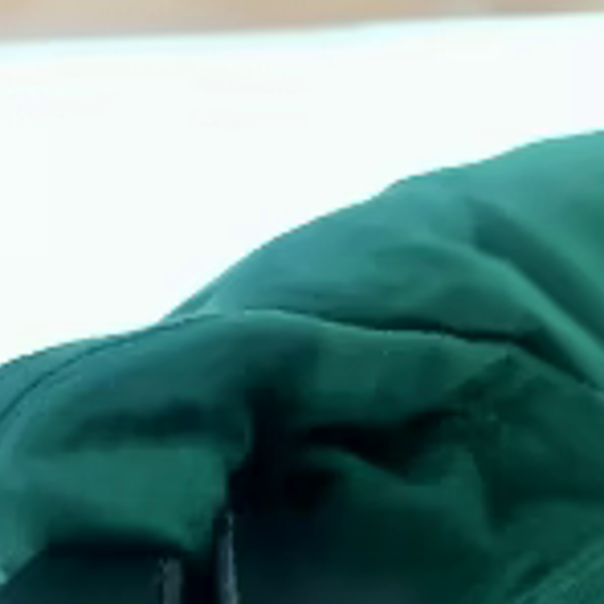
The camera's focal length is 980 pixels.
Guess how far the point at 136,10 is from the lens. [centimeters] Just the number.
88.3

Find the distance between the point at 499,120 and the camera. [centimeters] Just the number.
109.7

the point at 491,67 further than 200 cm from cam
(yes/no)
No.

